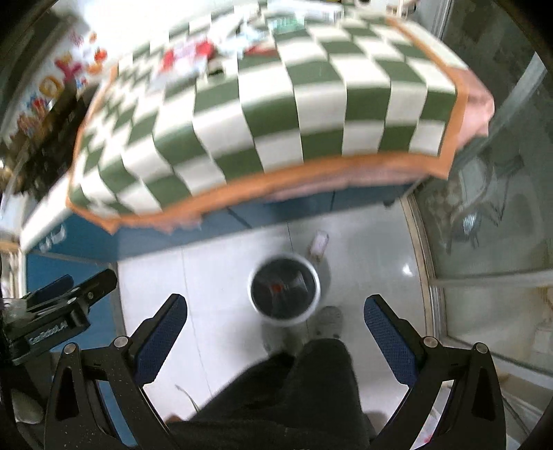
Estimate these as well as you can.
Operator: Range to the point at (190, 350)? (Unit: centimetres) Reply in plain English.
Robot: The depth of the point at (190, 350) is 94.5 cm.
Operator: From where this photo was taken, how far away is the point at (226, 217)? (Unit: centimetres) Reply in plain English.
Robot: The range from the camera to the point at (226, 217) is 68.6 cm.
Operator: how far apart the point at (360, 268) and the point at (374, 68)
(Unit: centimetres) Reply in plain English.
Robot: The distance separating the point at (360, 268) and the point at (374, 68) is roughly 82.1 cm.
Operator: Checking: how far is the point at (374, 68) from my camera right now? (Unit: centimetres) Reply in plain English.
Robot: From the viewpoint of this photo, the point at (374, 68) is 22.9 cm away.
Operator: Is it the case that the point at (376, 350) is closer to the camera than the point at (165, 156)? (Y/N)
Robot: N
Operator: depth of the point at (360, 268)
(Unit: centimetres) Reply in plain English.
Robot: The distance from the camera to the point at (360, 268) is 90.5 cm.
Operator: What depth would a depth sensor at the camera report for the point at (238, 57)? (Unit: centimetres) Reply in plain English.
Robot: Seen from the camera, the point at (238, 57) lies at a depth of 28.0 cm.
